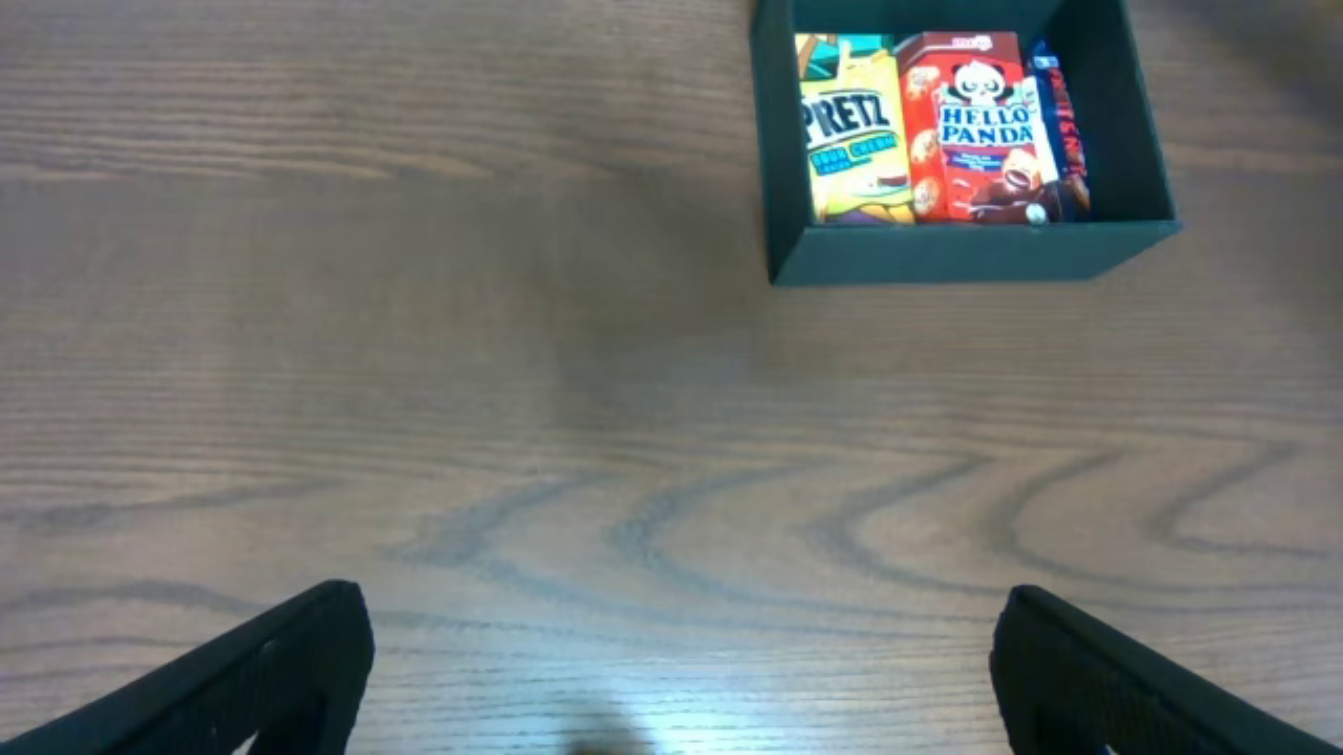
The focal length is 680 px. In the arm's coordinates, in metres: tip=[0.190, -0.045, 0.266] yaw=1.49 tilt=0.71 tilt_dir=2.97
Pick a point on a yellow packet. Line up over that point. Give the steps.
Yellow packet: at (846, 61)
Spot straight below the gripper: (630, 568)
Error right in the image ~ 0.123 m
Error up in the image ~ 0.295 m
Image right, in the arm's axes = (cos(yaw), sin(yaw)) = (cos(1.49), sin(1.49)) = (0.081, 0.997)
Image up, in the arm's axes = (-sin(yaw), cos(yaw)) = (-0.997, 0.081)
Move = error right * image right + error up * image up = 0.123 * (0.081, 0.997) + 0.295 * (-0.997, 0.081) = (-0.284, 0.147) m
Target = tip + move = (0.190, -0.045) + (-0.284, 0.147) = (-0.094, 0.102) m
Length of the move = sqrt((-0.284)**2 + 0.147**2) = 0.320 m
Lined up before moving (within 0.02 m)? 0.320 >= 0.02, so no
